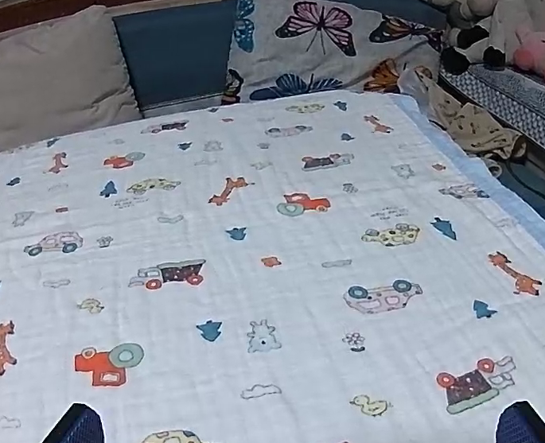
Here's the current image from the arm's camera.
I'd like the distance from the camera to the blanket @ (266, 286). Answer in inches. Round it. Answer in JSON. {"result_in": 13}
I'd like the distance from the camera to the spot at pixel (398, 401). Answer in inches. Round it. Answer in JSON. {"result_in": 10}
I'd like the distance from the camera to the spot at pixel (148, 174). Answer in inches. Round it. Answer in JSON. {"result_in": 19}
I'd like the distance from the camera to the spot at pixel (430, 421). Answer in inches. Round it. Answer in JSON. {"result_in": 9}
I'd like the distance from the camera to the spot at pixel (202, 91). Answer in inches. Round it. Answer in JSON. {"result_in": 51}
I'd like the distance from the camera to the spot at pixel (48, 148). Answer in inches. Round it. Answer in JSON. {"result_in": 22}
